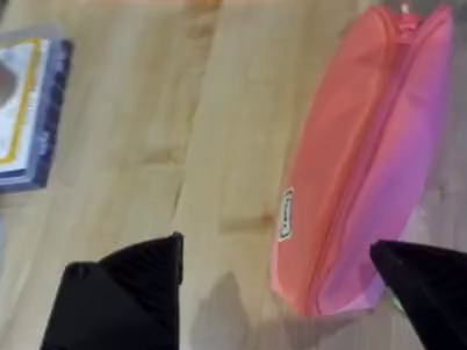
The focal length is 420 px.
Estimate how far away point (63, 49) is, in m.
0.49
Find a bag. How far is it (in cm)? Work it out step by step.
Location: (373, 126)
Edges: (302, 136), (425, 177)
Span in pixels = sqrt((425 - 302)^2 + (177 - 136)^2) = 130 px
Actual span: about 8.8 cm
Depth = focal length * actual span / span in pixels = 420 * 8.8 / 130 = 28.4 cm
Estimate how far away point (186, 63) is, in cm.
44.2
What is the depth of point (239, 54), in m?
0.42
